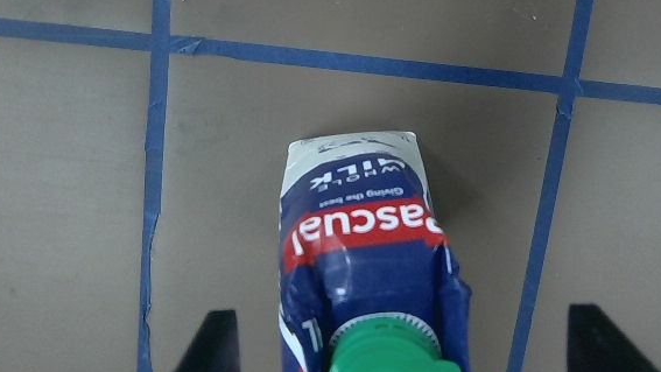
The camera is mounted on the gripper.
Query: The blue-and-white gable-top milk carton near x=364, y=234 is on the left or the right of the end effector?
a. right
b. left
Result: b
